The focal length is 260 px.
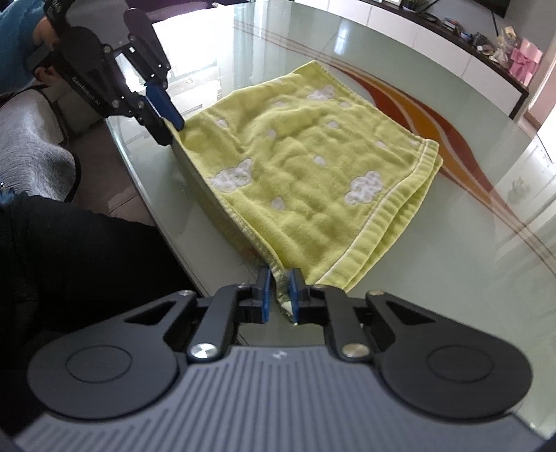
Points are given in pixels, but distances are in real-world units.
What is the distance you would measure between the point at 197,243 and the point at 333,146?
15.3cm

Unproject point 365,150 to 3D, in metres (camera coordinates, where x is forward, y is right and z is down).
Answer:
(0.244, 0.085, -0.064)

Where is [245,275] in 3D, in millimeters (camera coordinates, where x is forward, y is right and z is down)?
(183, -25, 44)

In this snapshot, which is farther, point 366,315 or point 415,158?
point 415,158

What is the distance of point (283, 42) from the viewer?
16.53 inches

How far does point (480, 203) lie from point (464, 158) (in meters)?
0.076

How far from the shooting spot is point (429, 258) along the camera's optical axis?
0.200 metres

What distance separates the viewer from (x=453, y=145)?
0.971 ft

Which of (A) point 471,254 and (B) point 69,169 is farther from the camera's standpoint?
(B) point 69,169

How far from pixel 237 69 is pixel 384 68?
0.275m

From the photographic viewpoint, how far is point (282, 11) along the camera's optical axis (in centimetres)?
57.8

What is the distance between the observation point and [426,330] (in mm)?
58

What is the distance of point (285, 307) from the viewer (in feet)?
0.537

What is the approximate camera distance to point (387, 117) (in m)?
0.279

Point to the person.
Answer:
[70,257]

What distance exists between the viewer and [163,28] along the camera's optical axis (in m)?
0.473

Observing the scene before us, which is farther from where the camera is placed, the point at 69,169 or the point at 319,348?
the point at 69,169

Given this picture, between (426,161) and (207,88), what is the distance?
0.286m
